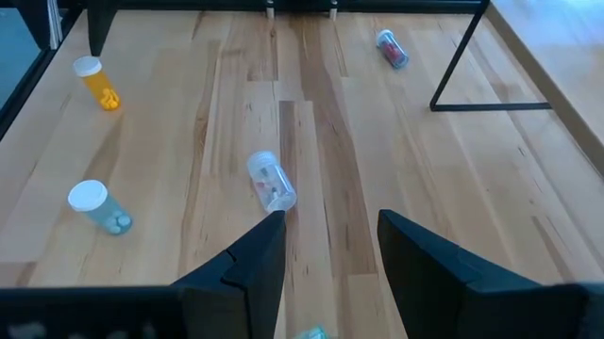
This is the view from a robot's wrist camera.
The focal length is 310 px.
<question>How long is the white-capped blue bottle at (91,201)? Use a full sentence.</question>
<answer>The estimated length of the white-capped blue bottle at (91,201) is 6.2cm.</answer>
<question>Need the closer of the small orange medicine bottle at (87,65) and the white-capped blue bottle at (91,201) to the camera. Use a full sentence.</question>
<answer>Looking at the small orange medicine bottle at (87,65) and the white-capped blue bottle at (91,201), the camera sits closer to the white-capped blue bottle.</answer>
